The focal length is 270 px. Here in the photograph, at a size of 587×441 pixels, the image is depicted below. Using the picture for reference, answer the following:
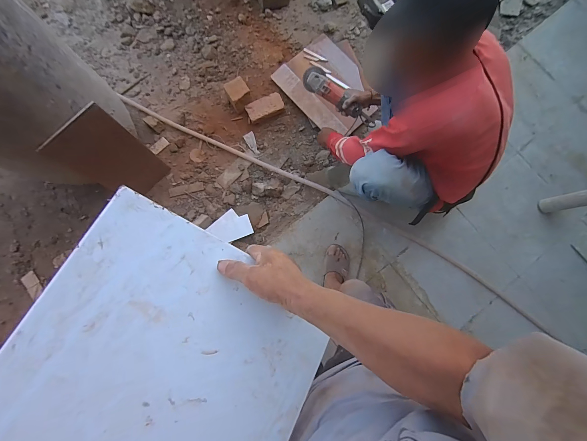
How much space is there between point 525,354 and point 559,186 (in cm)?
147.9

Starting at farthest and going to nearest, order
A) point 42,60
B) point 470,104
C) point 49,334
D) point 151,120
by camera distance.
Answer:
1. point 151,120
2. point 42,60
3. point 470,104
4. point 49,334

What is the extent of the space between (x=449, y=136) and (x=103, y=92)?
1.216m

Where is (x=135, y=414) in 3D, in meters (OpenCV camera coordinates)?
(-0.190, 0.232, 0.329)

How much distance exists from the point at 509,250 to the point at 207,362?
141.7 cm

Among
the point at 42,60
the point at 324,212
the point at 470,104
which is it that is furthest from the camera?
the point at 324,212

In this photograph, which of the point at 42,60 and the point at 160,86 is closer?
the point at 42,60

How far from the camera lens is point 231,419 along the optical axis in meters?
0.374

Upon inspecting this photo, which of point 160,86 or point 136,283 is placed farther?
point 160,86

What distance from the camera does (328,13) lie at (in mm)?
1553

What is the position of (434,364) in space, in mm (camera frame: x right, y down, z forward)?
(136, 139, 265)

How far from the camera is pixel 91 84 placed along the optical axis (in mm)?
1003

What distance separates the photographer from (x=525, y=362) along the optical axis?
0.227m

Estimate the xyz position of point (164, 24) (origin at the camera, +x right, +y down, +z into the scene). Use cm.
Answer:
(-69.6, -105.3, 147.6)

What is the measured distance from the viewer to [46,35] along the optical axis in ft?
2.617

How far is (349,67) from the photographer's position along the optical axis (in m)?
1.496

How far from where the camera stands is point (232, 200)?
1352 mm

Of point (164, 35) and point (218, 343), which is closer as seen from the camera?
point (218, 343)

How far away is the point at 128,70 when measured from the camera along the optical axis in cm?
144.0

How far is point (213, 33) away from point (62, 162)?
102.9 cm

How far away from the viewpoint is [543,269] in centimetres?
124.9

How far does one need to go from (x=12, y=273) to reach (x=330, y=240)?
152.0 cm

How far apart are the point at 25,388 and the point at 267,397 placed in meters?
0.280
